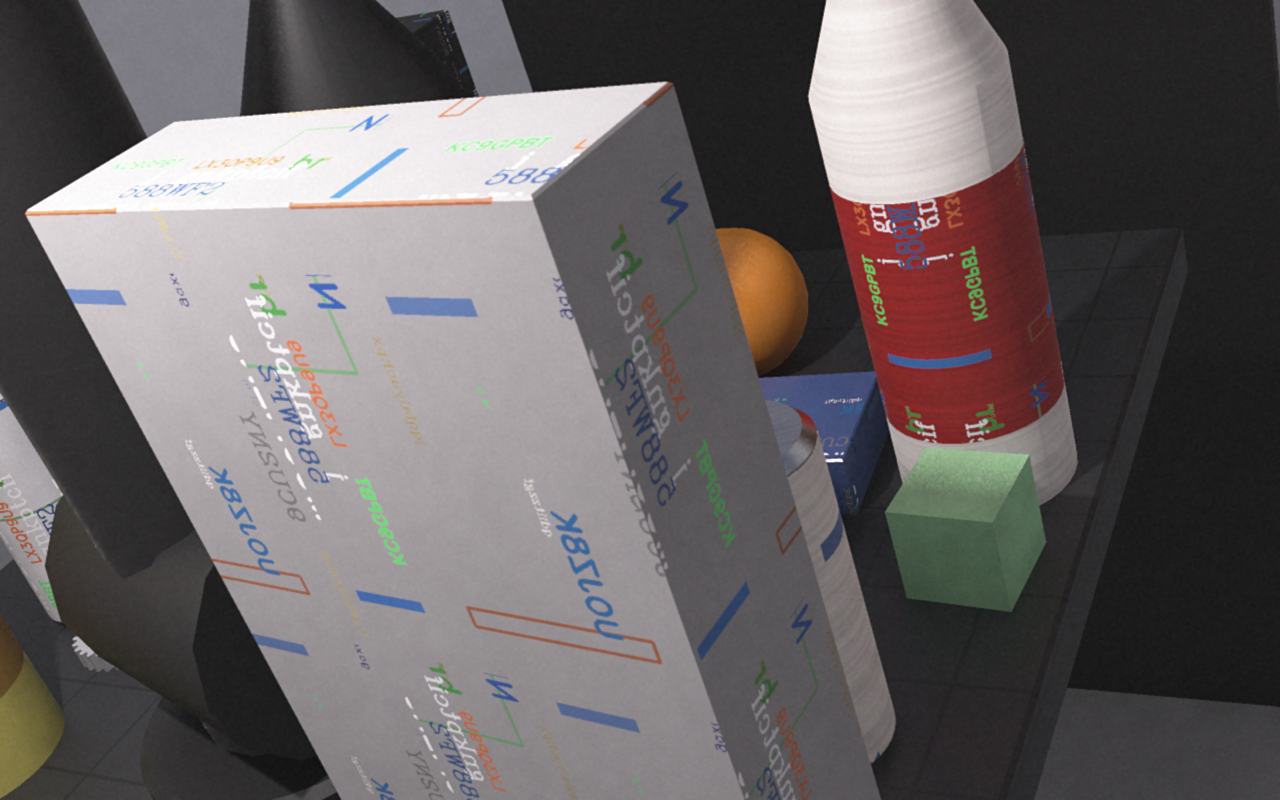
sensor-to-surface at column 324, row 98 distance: 0.536 metres.
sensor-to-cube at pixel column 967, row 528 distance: 0.555 metres.
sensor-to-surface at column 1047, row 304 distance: 0.593 metres.
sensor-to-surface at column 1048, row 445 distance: 0.610 metres.
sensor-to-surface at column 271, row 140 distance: 0.385 metres.
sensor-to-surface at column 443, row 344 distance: 0.335 metres.
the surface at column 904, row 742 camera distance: 0.526 metres.
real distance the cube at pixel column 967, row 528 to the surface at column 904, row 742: 0.084 metres.
